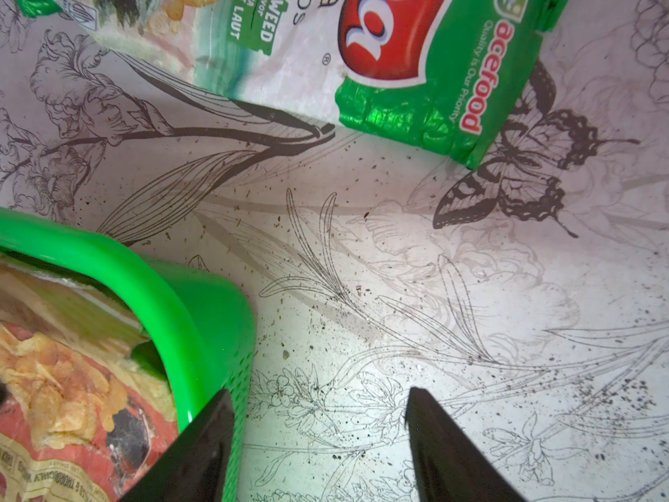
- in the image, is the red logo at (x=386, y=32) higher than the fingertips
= yes
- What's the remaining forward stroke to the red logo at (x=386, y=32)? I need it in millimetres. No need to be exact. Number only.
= 101
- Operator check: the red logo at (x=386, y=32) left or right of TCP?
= right
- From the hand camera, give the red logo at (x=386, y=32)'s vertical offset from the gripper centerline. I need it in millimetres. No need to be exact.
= up by 113
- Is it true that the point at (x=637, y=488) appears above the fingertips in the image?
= no
